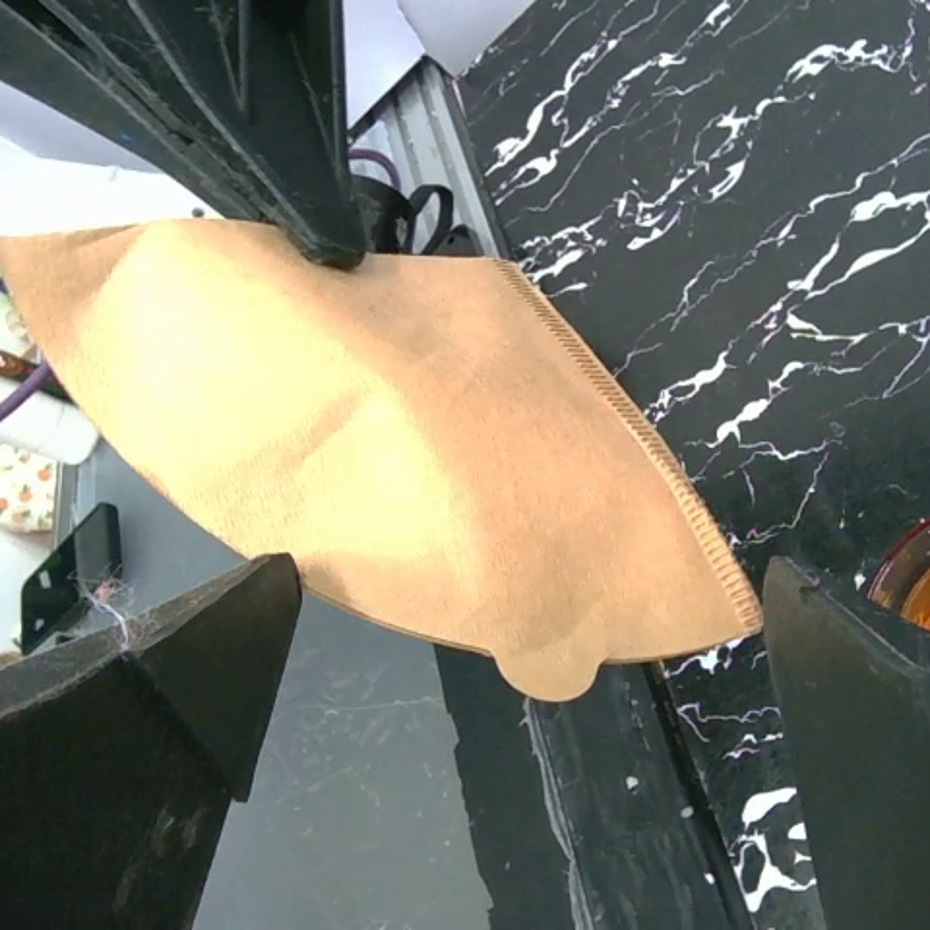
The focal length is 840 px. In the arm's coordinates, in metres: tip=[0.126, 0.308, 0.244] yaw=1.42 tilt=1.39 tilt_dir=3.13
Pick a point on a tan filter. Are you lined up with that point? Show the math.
Tan filter: pixel (374, 415)
Going straight down, the gripper lands at: (535, 578)
Offset right in the image ≈ -0.016 m
Offset up in the image ≈ 0.027 m
Image right, in the arm's axes = (cos(yaw), sin(yaw)) = (cos(1.42), sin(1.42)) = (0.150, 0.989)
Image up, in the arm's axes = (-sin(yaw), cos(yaw)) = (-0.989, 0.150)
Move = offset right * image right + offset up * image up = -0.016 * (0.150, 0.989) + 0.027 * (-0.989, 0.150) = (-0.029, -0.012) m
Target = tip + move = (0.126, 0.308) + (-0.029, -0.012) = (0.097, 0.296) m
Length of the move = sqrt((-0.029)^2 + (-0.012)^2) = 0.031 m
Lined up (within 0.02 m)? 0.031 >= 0.02, so no
